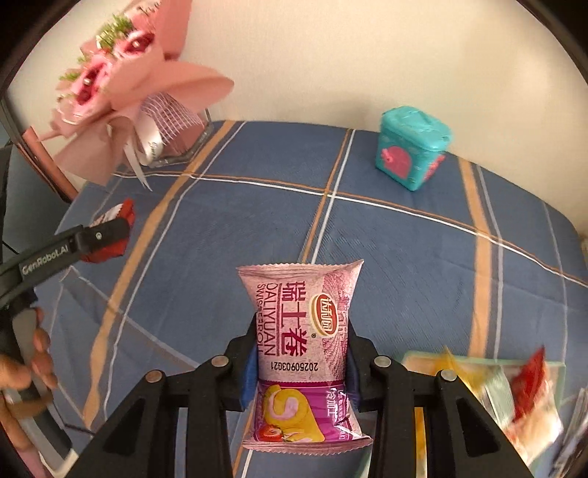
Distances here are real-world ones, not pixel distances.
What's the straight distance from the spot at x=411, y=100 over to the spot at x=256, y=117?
10.7 in.
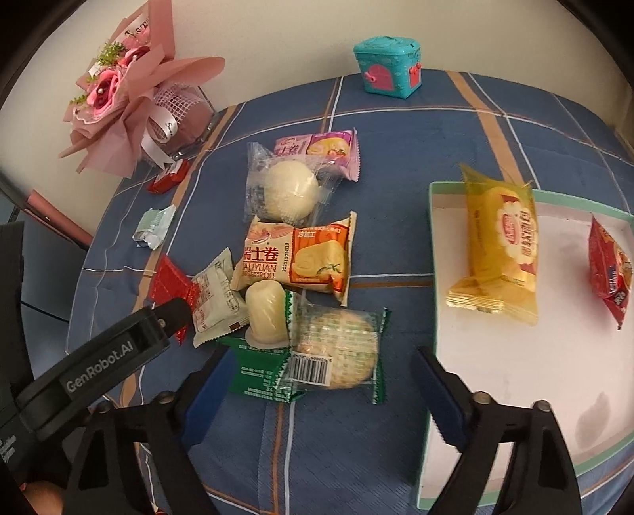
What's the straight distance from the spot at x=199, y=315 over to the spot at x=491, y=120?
15.7 in.
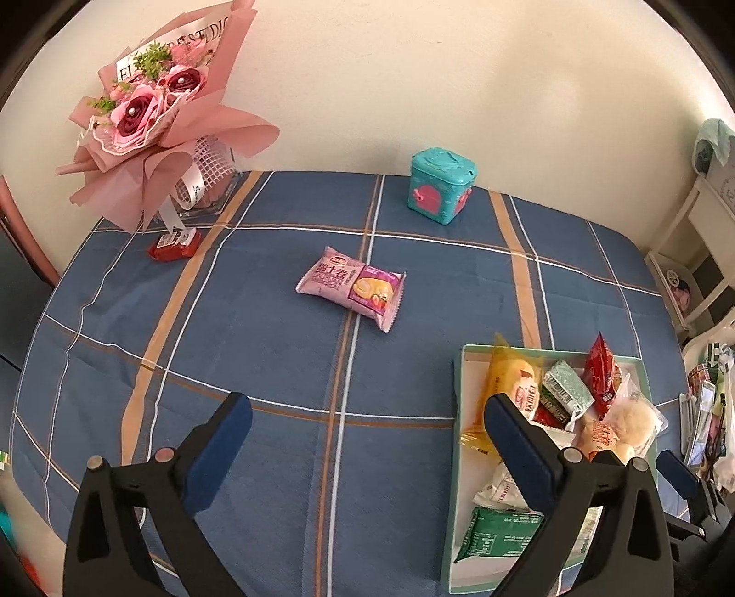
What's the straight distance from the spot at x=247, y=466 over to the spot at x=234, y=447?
6.4 in.
